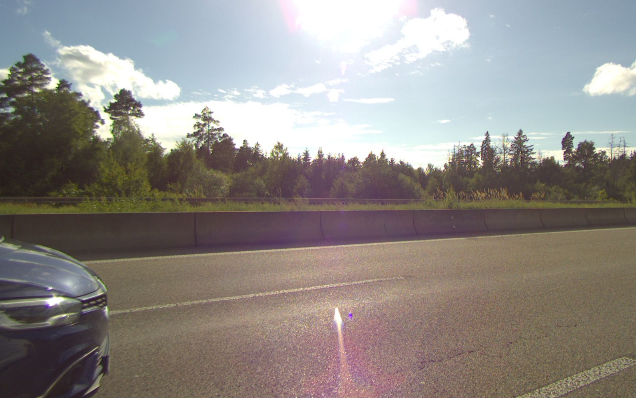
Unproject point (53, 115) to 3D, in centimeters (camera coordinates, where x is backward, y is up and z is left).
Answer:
(-5108, 1003, 3288)

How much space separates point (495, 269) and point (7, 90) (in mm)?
62842

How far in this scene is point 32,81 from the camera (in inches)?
2064

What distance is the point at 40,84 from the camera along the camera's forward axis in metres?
54.2

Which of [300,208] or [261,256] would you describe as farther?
[300,208]

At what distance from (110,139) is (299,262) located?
2297 inches

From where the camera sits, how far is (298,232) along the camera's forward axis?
11.1 meters

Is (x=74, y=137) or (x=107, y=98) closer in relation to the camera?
(x=74, y=137)

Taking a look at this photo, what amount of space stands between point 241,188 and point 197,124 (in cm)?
2436

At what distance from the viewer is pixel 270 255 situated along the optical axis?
8419 mm

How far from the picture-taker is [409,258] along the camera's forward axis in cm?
824

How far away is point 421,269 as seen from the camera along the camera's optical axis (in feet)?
23.6

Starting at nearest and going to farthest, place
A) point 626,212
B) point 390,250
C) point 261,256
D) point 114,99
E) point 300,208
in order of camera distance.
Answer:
point 261,256 → point 390,250 → point 300,208 → point 626,212 → point 114,99

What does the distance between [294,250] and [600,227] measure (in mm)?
13693

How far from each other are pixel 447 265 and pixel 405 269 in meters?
1.05

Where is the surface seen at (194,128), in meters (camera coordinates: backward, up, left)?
(-77.64, 13.20, 23.79)

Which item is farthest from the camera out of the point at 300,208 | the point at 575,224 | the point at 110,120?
the point at 110,120

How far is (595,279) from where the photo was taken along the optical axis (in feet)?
21.3

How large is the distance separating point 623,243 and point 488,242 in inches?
168

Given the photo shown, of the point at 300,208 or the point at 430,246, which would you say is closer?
the point at 430,246

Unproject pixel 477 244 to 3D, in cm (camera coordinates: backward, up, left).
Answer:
(-1030, -117, -426)

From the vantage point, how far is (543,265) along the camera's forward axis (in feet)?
24.8

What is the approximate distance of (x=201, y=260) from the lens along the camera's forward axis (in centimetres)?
769
